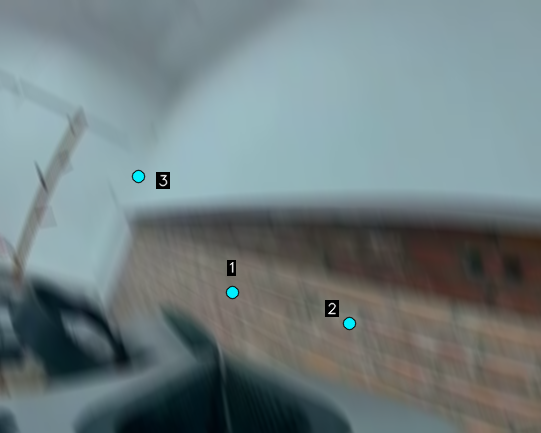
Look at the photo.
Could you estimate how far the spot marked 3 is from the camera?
Around 1956 millimetres.
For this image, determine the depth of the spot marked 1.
Around 755 millimetres.
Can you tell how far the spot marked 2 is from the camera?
Around 485 millimetres.
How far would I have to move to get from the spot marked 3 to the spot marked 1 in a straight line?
Around 1767 millimetres.
